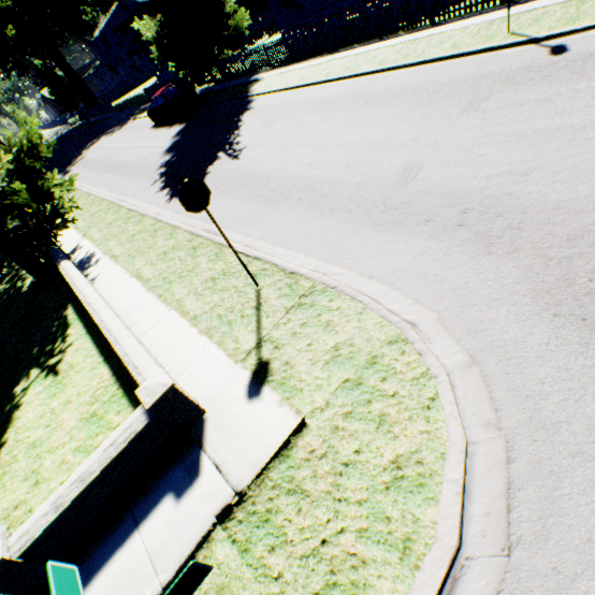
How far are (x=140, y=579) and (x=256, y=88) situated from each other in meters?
20.2

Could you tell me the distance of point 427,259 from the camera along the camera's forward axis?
546 centimetres

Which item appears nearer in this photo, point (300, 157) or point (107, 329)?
point (107, 329)

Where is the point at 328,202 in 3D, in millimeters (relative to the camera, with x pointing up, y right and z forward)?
(2150, 667, 7800)

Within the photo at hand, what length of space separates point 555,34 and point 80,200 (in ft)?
64.9

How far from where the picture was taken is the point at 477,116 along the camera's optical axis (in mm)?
7722

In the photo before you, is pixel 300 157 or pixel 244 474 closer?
pixel 244 474

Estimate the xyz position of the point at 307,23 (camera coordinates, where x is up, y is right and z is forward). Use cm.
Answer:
(1680, 56, 2099)

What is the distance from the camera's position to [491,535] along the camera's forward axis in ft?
10.0

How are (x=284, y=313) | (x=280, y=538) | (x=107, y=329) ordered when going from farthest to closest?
(x=107, y=329), (x=284, y=313), (x=280, y=538)

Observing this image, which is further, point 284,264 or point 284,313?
point 284,264

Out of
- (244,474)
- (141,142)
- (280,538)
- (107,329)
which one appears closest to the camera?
(280,538)

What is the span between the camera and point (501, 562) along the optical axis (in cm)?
293

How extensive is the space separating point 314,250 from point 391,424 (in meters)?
3.81

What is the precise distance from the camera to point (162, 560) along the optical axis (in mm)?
3859

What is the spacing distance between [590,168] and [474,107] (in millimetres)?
3530

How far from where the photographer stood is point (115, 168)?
19.7 metres

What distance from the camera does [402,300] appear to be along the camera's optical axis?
5.12m

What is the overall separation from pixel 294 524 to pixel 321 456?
0.72 m

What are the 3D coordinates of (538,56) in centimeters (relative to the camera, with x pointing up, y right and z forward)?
(577, 574, 847)

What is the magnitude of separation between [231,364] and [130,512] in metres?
2.32

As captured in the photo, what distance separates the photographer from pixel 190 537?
3911 millimetres

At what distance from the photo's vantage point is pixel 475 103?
8.13 meters
